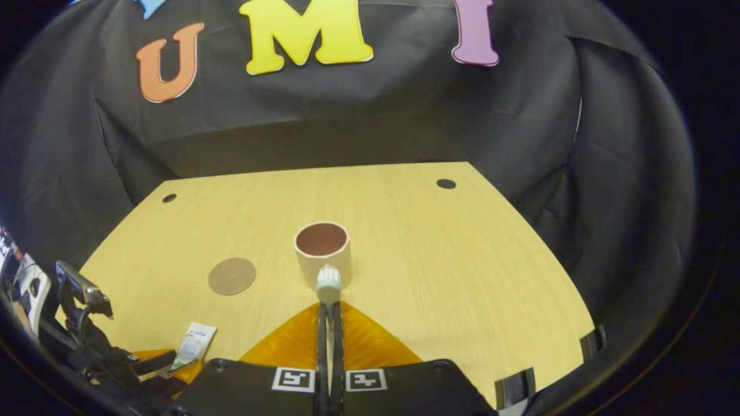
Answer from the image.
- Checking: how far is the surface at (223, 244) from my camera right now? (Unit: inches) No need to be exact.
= 16
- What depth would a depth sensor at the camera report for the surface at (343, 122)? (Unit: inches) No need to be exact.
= 24
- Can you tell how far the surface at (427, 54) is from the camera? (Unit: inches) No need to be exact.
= 20
